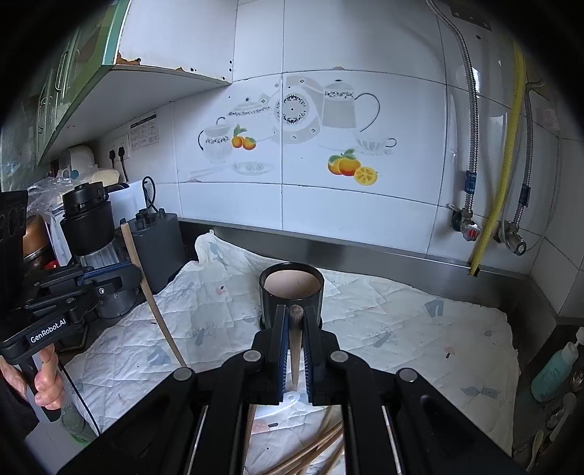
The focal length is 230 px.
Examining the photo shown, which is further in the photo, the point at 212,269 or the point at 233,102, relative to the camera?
the point at 212,269

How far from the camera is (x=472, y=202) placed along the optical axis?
0.330 m

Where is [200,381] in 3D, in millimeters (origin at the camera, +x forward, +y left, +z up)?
(65, 33, -46)

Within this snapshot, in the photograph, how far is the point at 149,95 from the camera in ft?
1.080

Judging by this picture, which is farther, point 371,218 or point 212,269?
point 212,269

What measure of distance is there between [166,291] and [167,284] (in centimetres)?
3.0

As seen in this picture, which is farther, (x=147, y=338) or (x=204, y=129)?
(x=204, y=129)

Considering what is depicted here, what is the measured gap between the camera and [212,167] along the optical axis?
1.640ft

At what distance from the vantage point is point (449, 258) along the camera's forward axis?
1.296 feet

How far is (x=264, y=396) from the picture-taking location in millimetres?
67

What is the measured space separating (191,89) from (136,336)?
21.36 inches

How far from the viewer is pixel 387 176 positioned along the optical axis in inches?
14.99

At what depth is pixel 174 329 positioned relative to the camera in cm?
36.5

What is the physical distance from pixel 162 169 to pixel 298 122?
437 millimetres

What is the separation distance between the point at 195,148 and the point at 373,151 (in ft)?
1.394

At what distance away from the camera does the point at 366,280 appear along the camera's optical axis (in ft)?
1.480

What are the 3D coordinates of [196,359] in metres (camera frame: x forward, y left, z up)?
(0.314, 0.159, -0.175)

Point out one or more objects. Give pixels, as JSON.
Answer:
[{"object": "teal bottle", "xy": [555, 369]}, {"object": "jar", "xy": [91, 227]}]
